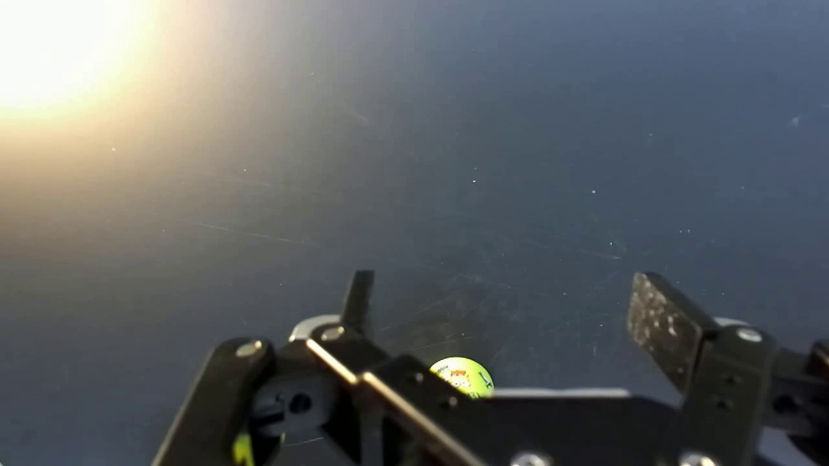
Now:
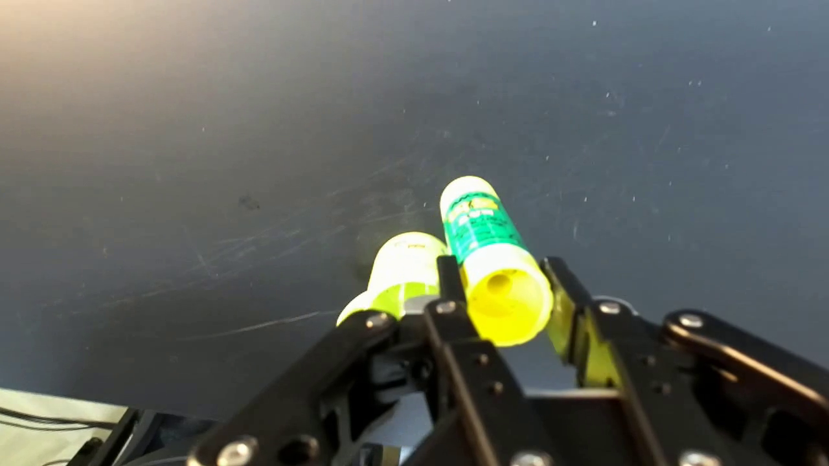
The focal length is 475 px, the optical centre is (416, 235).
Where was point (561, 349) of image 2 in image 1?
on the gripper
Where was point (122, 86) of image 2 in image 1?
[220, 255]
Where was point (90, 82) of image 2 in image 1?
[196, 253]
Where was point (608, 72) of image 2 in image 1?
[609, 226]
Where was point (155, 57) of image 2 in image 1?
[246, 233]
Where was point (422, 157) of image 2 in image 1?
[459, 297]
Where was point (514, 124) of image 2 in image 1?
[534, 269]
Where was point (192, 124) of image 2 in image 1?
[273, 280]
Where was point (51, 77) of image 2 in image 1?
[167, 251]
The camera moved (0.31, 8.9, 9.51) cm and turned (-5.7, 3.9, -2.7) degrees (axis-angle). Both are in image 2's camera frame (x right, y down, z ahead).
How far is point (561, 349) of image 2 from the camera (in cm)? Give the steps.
Same point in image 1: it moves with the camera, so can't triangulate
Estimated depth ≈ 14.7 cm
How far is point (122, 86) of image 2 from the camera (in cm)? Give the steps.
Same point in image 1: (220, 255)
Lens distortion: small
Corrected for the turn = (220, 255) rotated by (5.7, -3.9, 2.7) degrees = (181, 197)
Shift in y = 197 − 86 = 111 px
Pixels from centre = 197 − 235 = -38 px
Depth = (focal length × move down − pixels from centre × move ahead) / shift = (475 × 8.9 − (-38) × 9.51) / 111 = (4227.5 − (-361.38)) / 111 = 4588.88 / 111 = 41.3 cm
